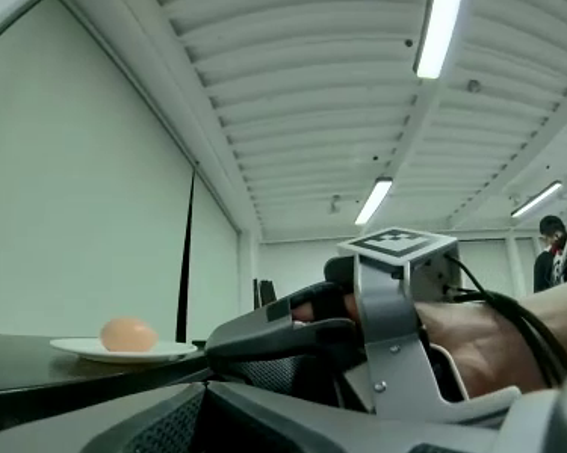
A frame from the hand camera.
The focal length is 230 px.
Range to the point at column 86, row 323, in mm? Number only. 621
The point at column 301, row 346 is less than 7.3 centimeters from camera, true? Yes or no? no
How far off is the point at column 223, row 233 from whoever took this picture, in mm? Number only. 2805
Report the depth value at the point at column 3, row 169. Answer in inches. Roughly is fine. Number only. 14
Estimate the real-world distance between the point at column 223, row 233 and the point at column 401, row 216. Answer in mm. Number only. 3148
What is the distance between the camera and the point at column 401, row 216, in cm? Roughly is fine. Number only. 417
